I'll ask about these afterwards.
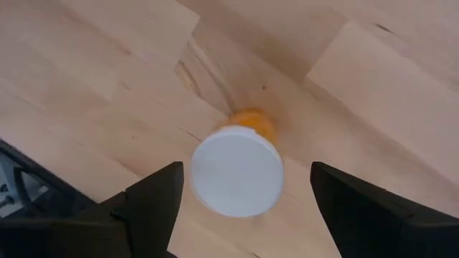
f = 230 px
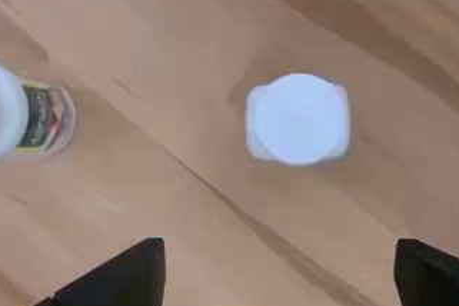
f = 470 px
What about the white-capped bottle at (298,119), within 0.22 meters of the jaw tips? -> yes
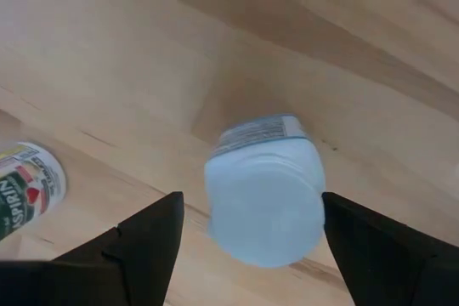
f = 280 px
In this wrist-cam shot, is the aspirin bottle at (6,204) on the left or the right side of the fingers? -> left
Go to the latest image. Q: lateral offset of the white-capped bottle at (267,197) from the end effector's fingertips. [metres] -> right 0.002
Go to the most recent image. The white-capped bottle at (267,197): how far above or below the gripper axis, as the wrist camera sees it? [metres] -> up 0.011
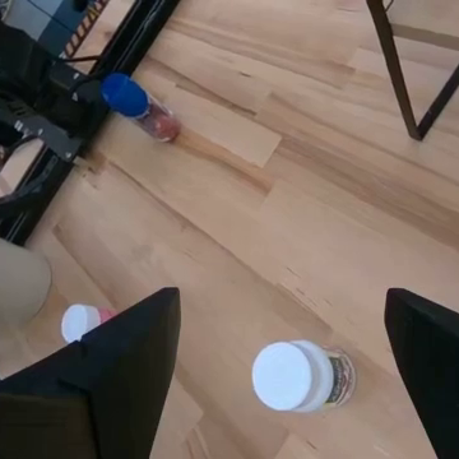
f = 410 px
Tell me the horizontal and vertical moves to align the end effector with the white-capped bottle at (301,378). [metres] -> right 0.024 / down 0.125
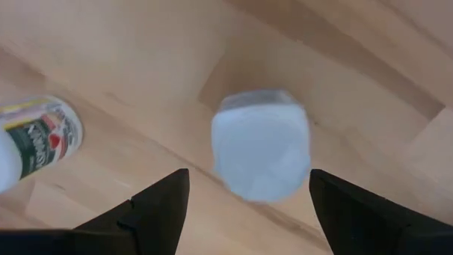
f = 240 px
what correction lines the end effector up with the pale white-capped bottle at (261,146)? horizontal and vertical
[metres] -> right 0.003 / up 0.017
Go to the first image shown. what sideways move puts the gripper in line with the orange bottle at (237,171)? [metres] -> left 0.006
